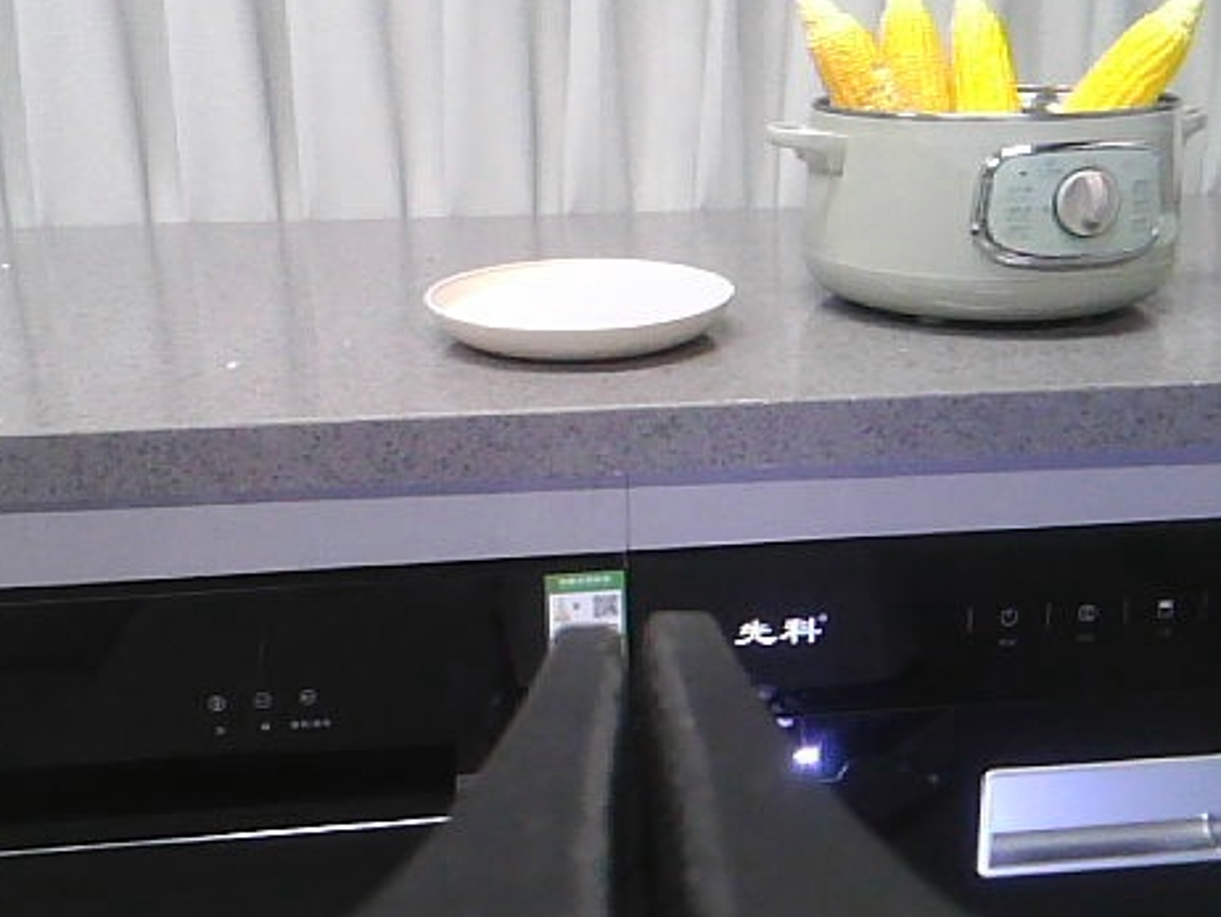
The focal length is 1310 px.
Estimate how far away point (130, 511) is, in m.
0.68
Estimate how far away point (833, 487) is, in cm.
72.2
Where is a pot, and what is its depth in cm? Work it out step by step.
Pixel: (1037, 210)
Endpoints: (806, 216), (1178, 198)
Apparent size = sqrt((1178 - 806)^2 + (216 - 198)^2) = 372 px
Actual size: about 22.7 cm
Depth = focal length * actual size / apparent size = 1310 * 22.7 / 372 = 79.9 cm
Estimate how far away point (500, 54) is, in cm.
123.4
